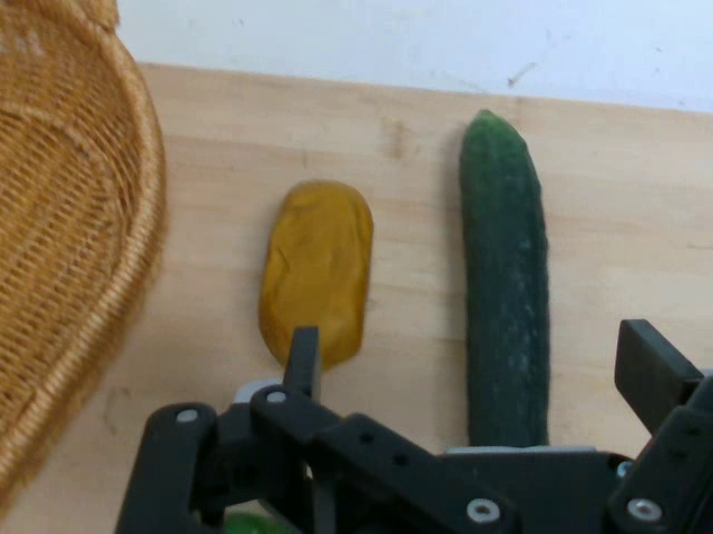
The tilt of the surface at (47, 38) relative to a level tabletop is 68°.
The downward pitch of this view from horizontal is 72°.
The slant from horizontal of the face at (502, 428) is 9°.
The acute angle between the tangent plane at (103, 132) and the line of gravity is 69°.
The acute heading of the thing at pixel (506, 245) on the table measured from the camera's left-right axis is 89°.
